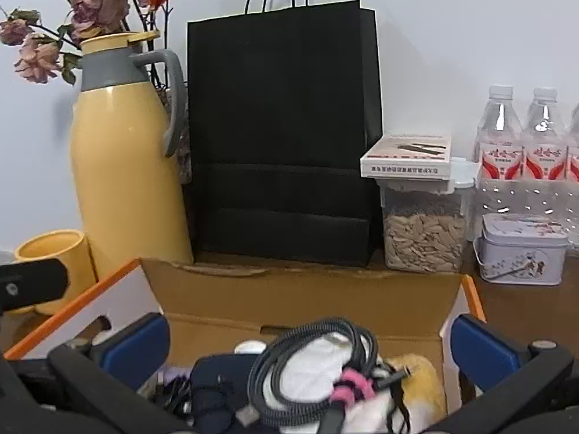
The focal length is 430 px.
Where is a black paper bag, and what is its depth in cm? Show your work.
Position in the image: (282, 88)
Endpoints: (284, 8), (285, 258)
Apparent size = sqrt((285 - 284)^2 + (258 - 8)^2) = 250 px
Actual size: about 32.8 cm
Distance from the camera = focal length * actual size / apparent size = 430 * 32.8 / 250 = 56.4 cm
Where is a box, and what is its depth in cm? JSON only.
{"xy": [521, 250], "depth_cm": 46.2}
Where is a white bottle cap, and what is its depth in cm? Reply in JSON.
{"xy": [499, 90], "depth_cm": 50.9}
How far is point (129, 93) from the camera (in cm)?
46.1
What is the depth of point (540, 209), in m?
0.52
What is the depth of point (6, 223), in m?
1.00
